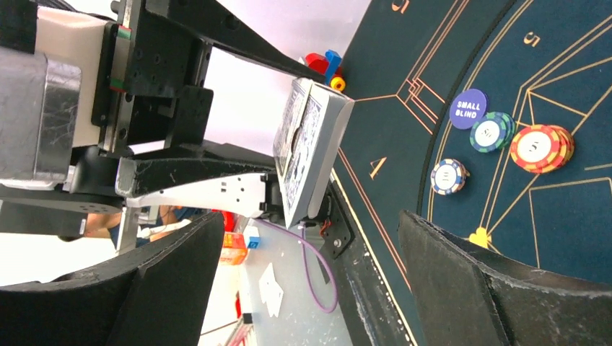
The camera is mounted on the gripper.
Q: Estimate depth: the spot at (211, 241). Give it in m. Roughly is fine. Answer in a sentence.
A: The range from the camera to the spot at (211, 241) is 0.13 metres.
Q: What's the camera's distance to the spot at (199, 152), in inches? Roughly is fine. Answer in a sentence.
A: Relative to the camera, the spot at (199, 152) sits at a depth of 8 inches.
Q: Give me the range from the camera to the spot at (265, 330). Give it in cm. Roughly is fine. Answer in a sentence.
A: The spot at (265, 330) lies at roughly 78 centimetres from the camera.
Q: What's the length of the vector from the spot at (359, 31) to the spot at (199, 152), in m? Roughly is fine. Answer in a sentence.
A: Measured in 3D, the distance from the spot at (359, 31) to the spot at (199, 152) is 0.52 metres.
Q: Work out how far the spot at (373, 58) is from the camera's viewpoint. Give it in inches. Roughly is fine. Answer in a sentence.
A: Along the camera's viewing axis, the spot at (373, 58) is 22 inches out.
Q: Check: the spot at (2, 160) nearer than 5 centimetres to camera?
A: no
